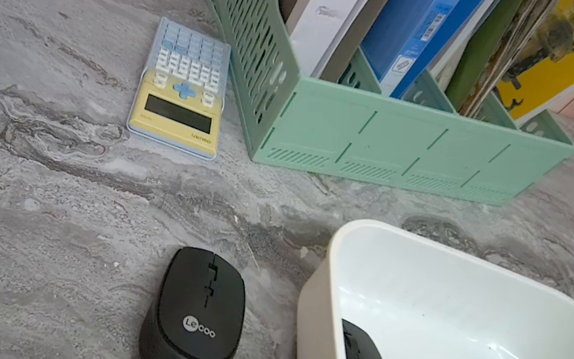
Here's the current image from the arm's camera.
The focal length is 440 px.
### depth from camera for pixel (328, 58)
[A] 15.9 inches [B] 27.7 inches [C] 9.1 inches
[A] 15.9 inches

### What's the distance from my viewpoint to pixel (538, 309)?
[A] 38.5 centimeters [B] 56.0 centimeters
[A] 38.5 centimeters

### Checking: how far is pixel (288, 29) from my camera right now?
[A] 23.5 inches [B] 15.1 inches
[B] 15.1 inches

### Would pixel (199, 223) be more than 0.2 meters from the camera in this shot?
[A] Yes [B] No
[A] Yes

